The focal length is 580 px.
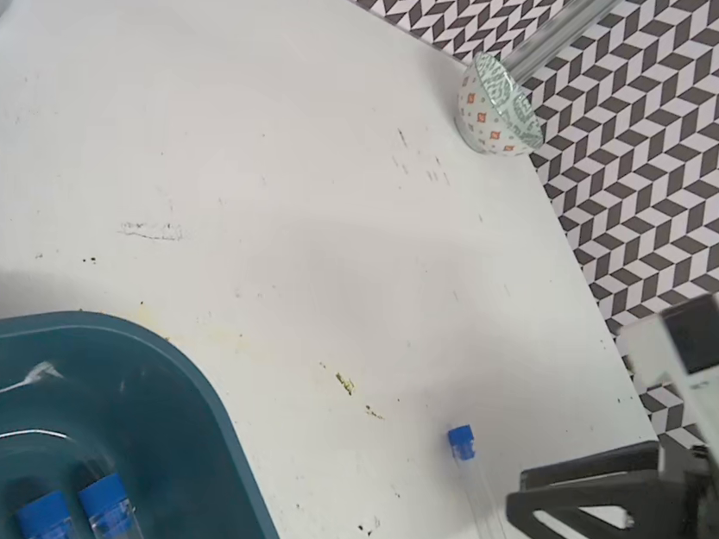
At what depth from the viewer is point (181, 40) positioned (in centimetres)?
39.3

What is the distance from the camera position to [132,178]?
0.307m

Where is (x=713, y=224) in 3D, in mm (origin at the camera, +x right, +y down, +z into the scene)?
(405, -50, 729)

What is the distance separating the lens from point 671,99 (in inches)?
29.98

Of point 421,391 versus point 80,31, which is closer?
point 80,31

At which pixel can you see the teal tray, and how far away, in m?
(213, 415), 0.206 m

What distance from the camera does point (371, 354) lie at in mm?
389

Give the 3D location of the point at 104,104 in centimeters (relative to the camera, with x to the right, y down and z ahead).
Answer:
(-14.6, -8.8, 31.5)

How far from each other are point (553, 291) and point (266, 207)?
0.406 m

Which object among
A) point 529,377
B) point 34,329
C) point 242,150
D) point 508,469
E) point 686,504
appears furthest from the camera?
point 529,377

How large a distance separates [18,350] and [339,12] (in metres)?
0.508

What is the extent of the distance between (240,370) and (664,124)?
2.195 ft

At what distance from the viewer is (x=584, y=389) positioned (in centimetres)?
61.5

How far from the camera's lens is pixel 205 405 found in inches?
8.21

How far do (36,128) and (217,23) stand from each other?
19.8 cm

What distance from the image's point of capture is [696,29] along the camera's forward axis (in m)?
0.751

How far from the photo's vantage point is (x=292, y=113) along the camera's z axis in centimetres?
45.0

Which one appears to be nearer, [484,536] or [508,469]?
[484,536]
